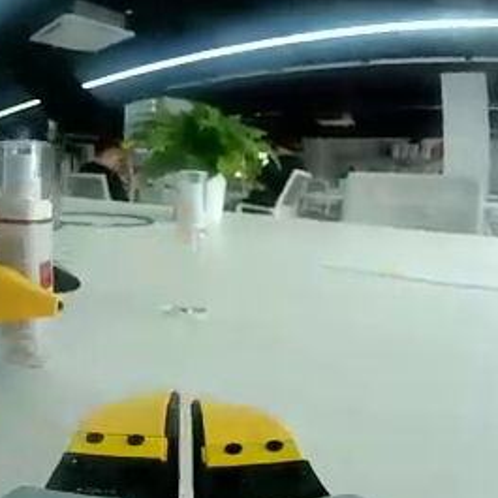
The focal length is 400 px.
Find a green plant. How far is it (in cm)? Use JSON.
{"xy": [202, 138], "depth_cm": 94.9}
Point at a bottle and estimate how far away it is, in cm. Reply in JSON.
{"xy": [21, 160], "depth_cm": 19.0}
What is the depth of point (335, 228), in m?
1.018
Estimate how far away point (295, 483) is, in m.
0.063
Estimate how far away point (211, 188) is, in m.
1.033
